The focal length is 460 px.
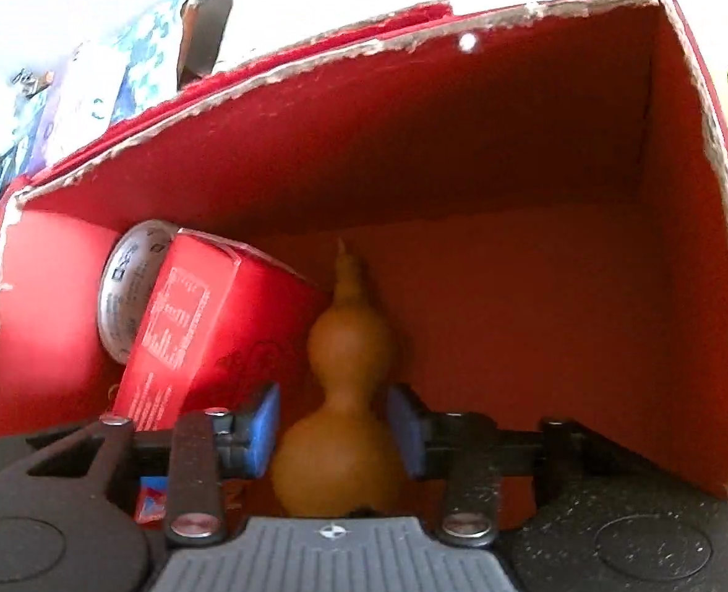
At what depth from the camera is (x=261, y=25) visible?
1.086 ft

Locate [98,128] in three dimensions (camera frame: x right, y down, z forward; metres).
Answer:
(-0.305, -0.191, 0.443)

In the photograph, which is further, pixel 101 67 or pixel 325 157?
pixel 101 67

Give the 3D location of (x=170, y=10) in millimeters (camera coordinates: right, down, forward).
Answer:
(-226, -339, 435)

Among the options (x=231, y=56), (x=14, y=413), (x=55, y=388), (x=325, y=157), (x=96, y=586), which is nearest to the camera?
(x=96, y=586)

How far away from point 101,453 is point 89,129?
498mm

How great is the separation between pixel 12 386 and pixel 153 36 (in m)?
0.430

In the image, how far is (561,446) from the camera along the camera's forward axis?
8.3 centimetres

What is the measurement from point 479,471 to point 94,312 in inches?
11.34

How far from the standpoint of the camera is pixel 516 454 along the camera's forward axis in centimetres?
8.8

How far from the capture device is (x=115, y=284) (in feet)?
0.871

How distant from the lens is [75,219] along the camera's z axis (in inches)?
10.02

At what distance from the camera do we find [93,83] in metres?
0.429

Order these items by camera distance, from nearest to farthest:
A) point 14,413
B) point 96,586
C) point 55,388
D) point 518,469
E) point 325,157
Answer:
point 96,586
point 518,469
point 325,157
point 14,413
point 55,388

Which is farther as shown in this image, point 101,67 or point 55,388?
point 101,67

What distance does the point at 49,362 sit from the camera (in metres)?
0.243

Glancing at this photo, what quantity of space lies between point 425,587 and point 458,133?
13.5 centimetres

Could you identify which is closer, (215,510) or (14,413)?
(215,510)

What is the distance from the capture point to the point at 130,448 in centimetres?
7.9

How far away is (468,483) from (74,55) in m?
0.581

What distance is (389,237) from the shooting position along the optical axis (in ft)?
0.722

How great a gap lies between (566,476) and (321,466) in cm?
7.8

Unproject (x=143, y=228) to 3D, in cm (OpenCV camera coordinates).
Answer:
(-13.4, -4.1, 25.7)
